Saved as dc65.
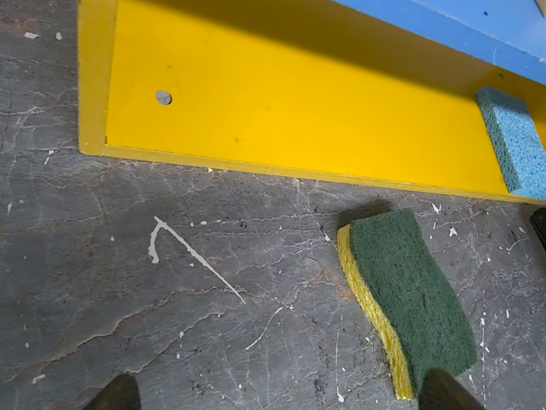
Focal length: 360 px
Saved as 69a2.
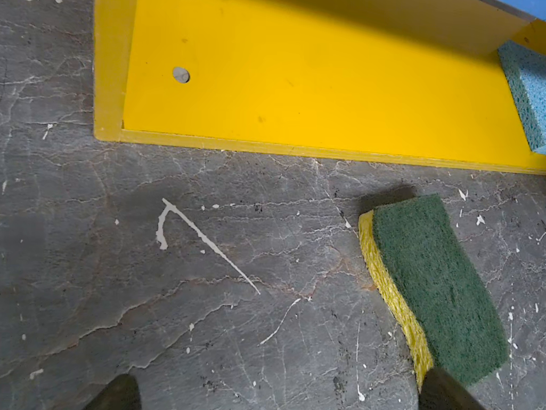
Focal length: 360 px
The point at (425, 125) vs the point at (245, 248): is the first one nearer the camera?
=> no
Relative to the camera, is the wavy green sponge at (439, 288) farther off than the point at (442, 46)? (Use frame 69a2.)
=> no
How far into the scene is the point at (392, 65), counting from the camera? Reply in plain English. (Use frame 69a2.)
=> Along the camera's viewing axis, the point at (392, 65) is 11.4 inches out.
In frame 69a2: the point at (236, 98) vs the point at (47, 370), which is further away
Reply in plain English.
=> Ranking the point at (236, 98) and the point at (47, 370) by depth, the farther comes out as the point at (236, 98).
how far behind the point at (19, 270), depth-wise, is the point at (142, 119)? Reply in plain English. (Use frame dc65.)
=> The front-to-back separation from the point at (19, 270) back to the point at (142, 119) is 1.6 inches.
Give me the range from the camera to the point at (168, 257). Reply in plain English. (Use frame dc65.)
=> The point at (168, 257) lies at roughly 8.0 inches from the camera.
